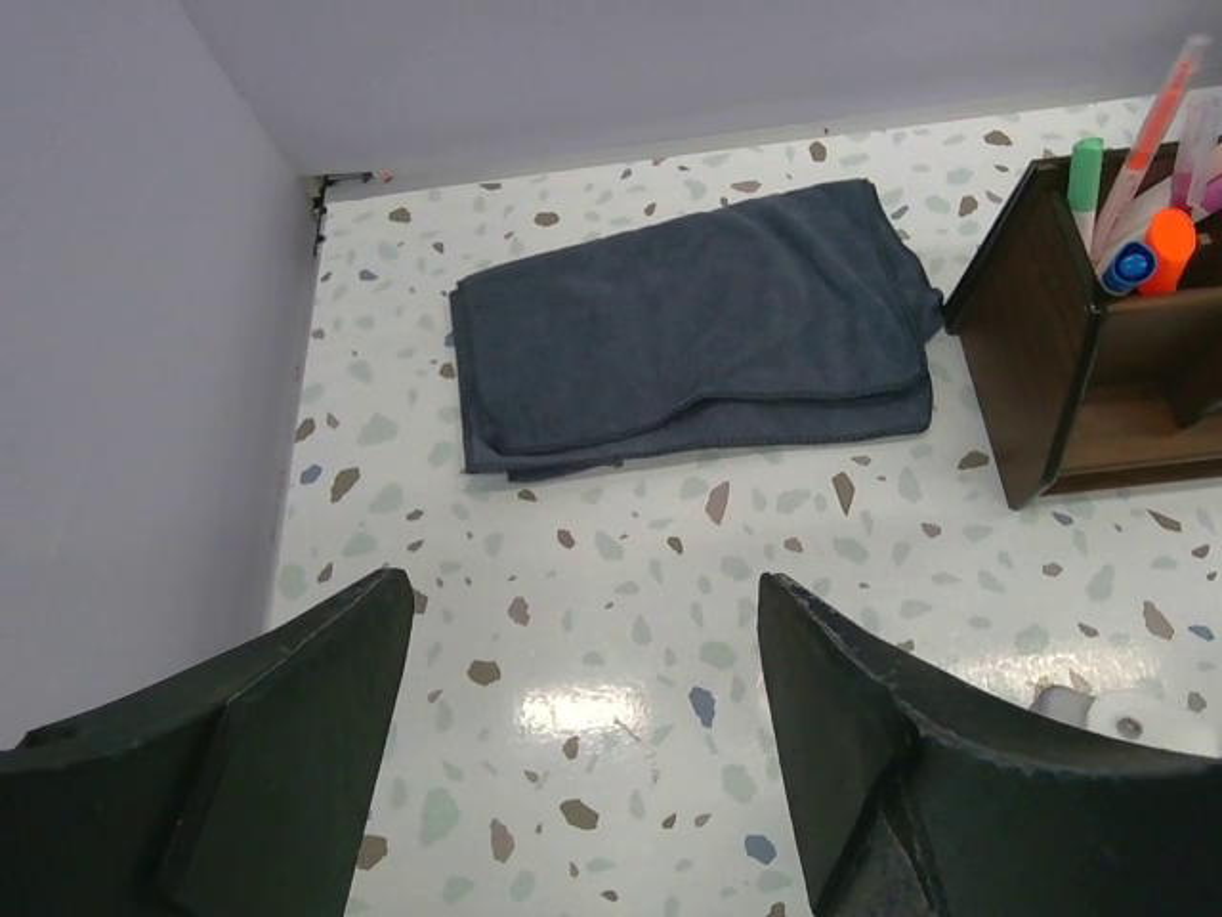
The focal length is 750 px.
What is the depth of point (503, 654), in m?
0.422
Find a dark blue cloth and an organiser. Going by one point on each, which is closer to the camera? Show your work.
Dark blue cloth: at (774, 319), depth ≈ 47.6 cm
Organiser: at (1058, 411), depth ≈ 35.6 cm
Comparison: 35.6 < 47.6
Closer: organiser
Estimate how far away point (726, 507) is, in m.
0.444
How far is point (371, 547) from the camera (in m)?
0.458
